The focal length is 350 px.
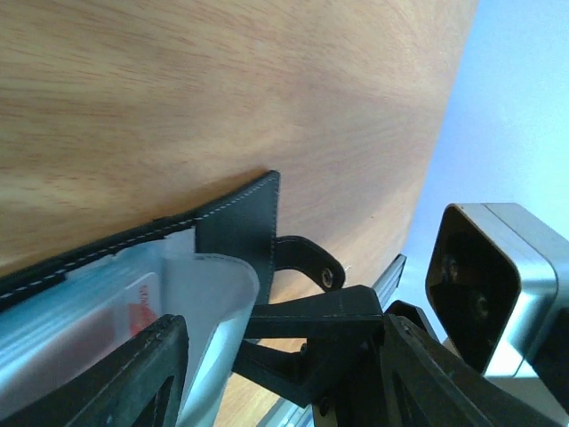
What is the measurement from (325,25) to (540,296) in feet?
0.469

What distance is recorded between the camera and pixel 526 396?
95 millimetres

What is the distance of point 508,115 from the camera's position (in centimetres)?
57.5

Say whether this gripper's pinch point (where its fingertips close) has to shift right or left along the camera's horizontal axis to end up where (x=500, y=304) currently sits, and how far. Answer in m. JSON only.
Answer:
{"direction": "right", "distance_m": 0.060}

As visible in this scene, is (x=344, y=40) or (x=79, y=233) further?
(x=344, y=40)

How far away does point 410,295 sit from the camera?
29.21 inches

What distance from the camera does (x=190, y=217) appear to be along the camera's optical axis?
0.120m

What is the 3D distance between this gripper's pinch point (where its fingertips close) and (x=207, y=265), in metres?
0.034

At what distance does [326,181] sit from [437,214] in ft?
1.671

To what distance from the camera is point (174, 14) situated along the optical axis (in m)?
0.095

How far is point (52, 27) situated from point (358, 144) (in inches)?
8.46

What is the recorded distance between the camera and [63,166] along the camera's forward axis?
0.271ft

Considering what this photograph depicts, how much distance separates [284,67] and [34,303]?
122 millimetres

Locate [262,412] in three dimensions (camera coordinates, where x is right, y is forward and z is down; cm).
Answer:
(-1.4, 26.2, 15.2)

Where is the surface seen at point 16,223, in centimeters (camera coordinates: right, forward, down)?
(-6.0, 7.8, 0.3)

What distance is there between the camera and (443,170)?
639mm

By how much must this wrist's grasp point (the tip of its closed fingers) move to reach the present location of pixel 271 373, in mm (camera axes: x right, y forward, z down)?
(-5, 58, 38)

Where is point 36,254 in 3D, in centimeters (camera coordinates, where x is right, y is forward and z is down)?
(-5.9, 8.4, 1.1)

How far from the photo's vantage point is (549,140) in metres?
0.557

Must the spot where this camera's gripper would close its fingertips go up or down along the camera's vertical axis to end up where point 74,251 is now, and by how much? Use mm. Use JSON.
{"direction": "up", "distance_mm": 23}

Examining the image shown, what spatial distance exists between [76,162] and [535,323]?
0.401 feet

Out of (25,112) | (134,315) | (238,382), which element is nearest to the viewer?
(25,112)

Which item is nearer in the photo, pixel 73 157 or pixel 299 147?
pixel 73 157

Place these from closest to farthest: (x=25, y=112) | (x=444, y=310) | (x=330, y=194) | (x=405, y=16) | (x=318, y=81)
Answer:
(x=25, y=112), (x=444, y=310), (x=318, y=81), (x=330, y=194), (x=405, y=16)

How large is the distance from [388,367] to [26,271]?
0.279ft

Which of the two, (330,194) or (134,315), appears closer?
(134,315)

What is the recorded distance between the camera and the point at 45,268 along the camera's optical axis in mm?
85
